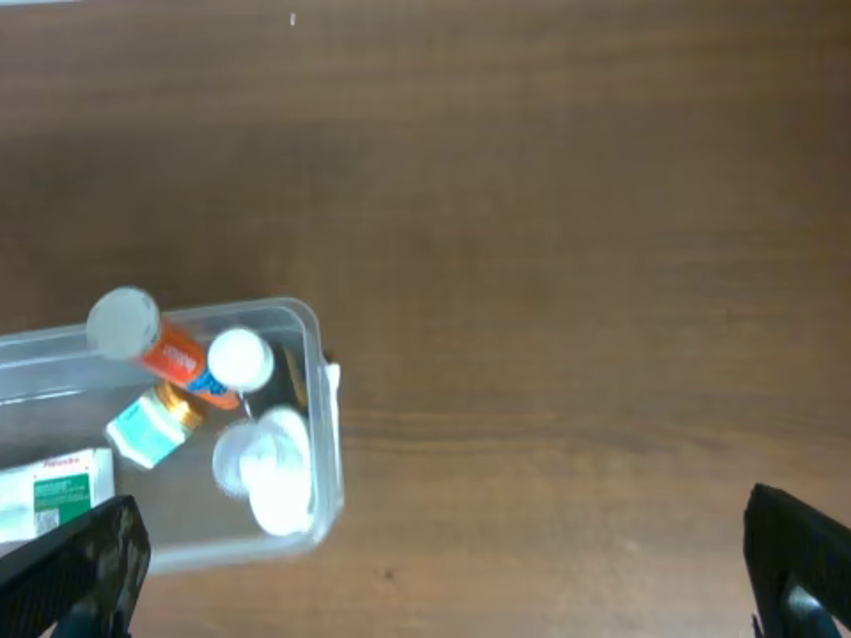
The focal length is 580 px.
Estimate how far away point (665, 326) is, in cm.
39.9
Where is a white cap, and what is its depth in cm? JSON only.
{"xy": [240, 357], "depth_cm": 28.9}
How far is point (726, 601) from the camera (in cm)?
34.5
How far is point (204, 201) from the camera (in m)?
0.453
